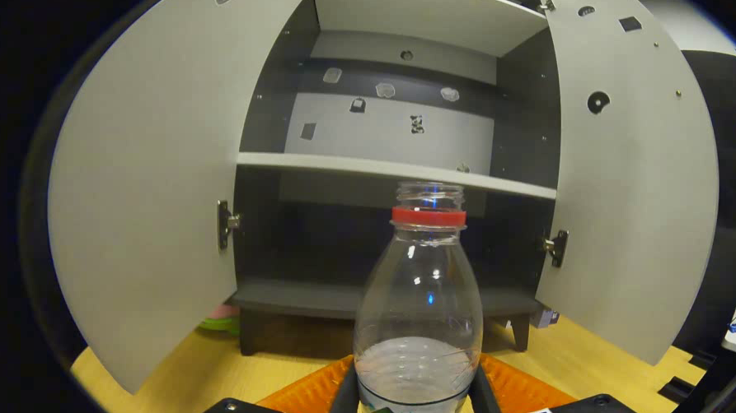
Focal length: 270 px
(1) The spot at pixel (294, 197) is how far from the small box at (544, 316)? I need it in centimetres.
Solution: 57.3 cm
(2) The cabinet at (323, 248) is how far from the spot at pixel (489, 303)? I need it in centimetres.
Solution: 34.1 cm
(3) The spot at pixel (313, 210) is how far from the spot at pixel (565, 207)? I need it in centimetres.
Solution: 44.9 cm
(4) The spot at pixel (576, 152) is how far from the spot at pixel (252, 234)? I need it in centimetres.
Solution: 49.2 cm
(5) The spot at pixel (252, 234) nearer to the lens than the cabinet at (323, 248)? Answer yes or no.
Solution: Yes
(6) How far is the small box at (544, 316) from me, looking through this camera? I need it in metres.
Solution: 0.389 m
